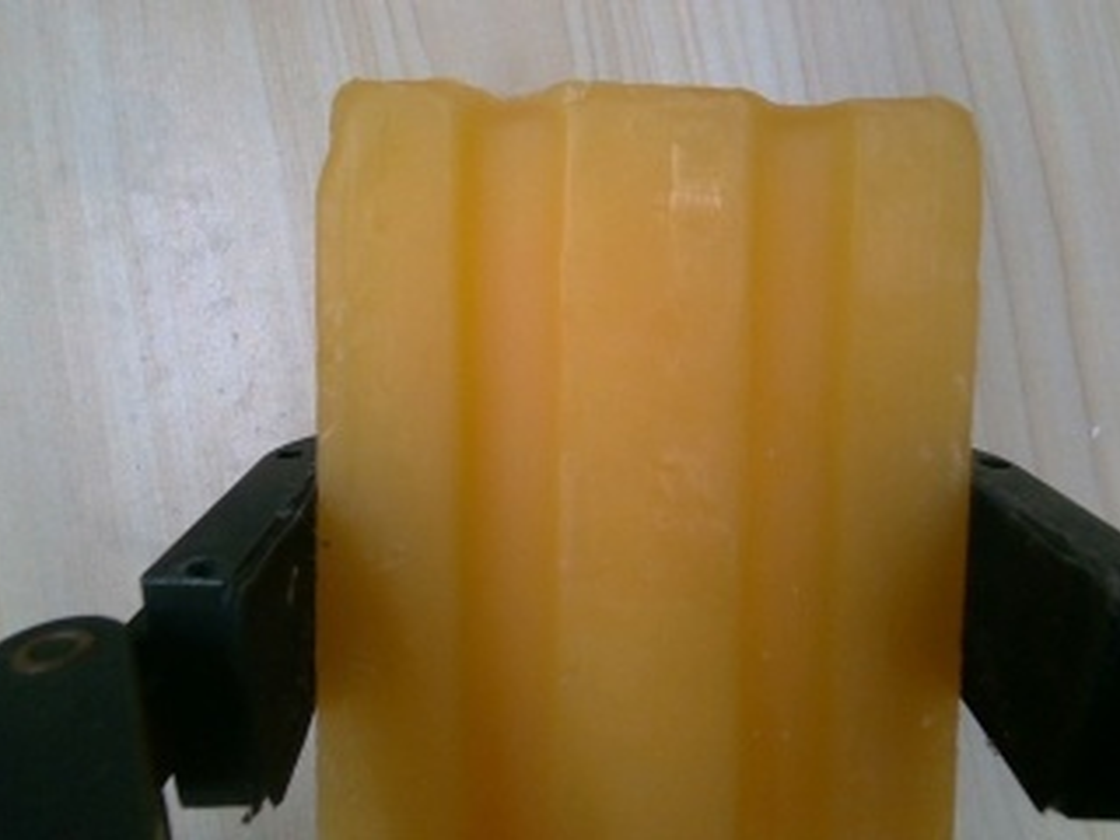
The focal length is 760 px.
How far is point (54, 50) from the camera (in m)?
0.184
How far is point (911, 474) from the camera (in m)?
0.077
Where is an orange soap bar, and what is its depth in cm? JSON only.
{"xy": [649, 278], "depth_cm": 7.6}
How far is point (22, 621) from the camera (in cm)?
17.5
